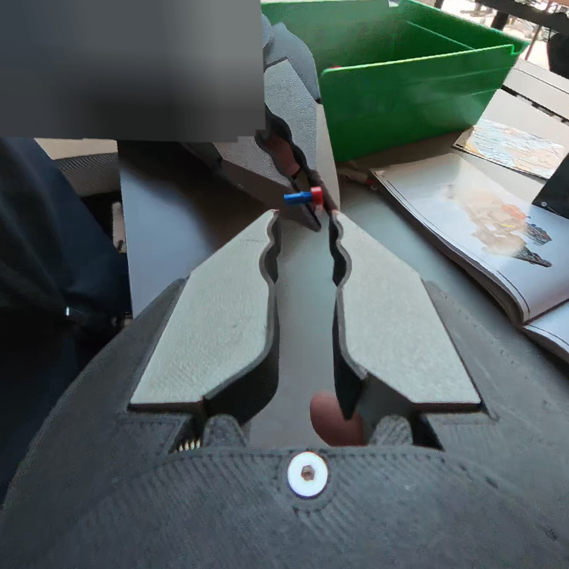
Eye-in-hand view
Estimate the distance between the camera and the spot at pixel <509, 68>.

34.0 cm

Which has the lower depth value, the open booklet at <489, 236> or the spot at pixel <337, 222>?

The spot at pixel <337, 222>

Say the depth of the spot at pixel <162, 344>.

7.9 cm

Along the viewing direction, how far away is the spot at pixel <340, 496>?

5.1 cm

